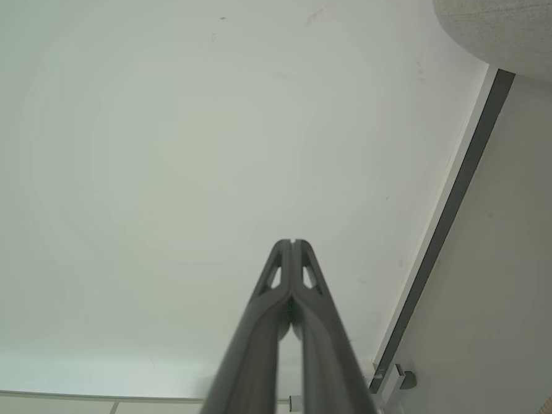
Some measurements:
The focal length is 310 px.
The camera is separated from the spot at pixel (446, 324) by 0.754 m.
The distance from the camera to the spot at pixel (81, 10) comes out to 0.560 m.
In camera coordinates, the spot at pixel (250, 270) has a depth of 0.842 m.
